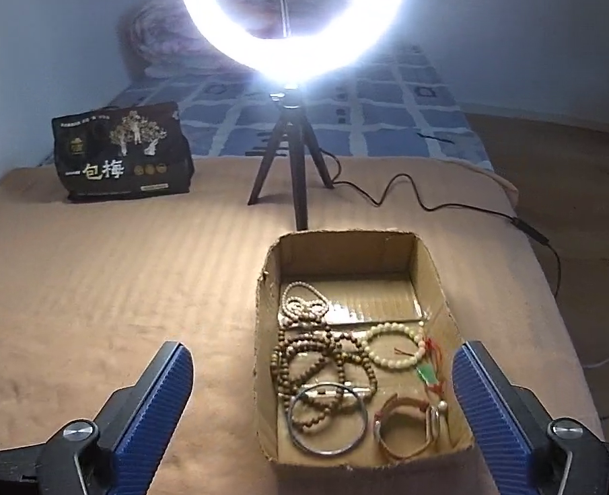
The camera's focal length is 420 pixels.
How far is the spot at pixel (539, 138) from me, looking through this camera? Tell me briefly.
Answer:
151.3 centimeters from the camera.
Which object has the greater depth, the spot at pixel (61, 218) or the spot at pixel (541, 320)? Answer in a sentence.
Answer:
It would be the spot at pixel (61, 218).
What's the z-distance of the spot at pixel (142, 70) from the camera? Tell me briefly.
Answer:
Approximately 121.3 centimeters.
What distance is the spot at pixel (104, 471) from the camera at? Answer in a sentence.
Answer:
Its depth is about 6.9 centimeters.
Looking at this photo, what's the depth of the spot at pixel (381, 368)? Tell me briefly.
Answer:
39.0 centimeters from the camera.
